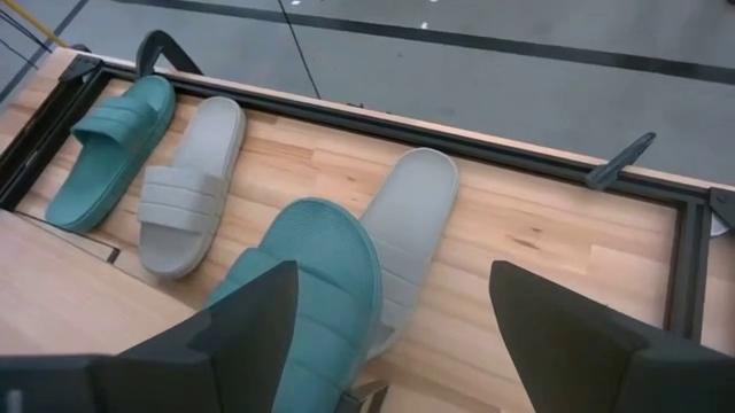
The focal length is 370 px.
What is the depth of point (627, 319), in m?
0.07
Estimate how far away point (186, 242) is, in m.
0.45
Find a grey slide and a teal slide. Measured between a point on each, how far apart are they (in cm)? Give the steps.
Grey slide: pixel (185, 185), depth ≈ 44.7 cm
Teal slide: pixel (118, 132), depth ≈ 50.8 cm
Difference across the image ≈ 14.5 cm
Depth difference = 50.8 - 44.7 = 6.1 cm
Straight-line distance = √(difference across the image² + depth difference²) = √(14.5² + 6.1²) = 15.7 cm
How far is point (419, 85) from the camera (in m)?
1.56
